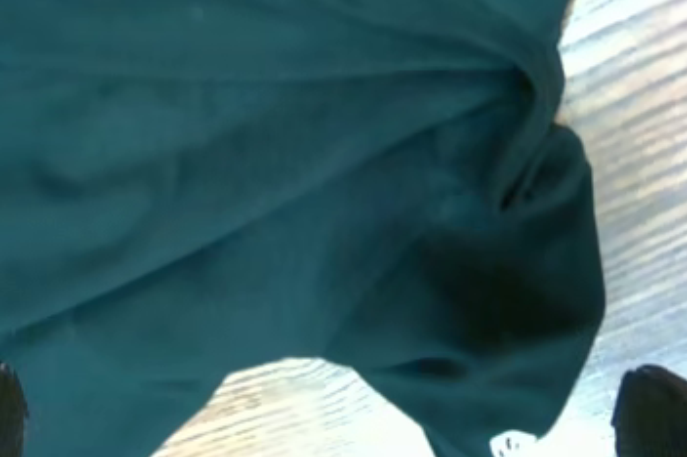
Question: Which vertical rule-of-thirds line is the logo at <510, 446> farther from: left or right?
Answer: left

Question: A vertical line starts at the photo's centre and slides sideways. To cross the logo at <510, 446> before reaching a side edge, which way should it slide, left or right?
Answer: right

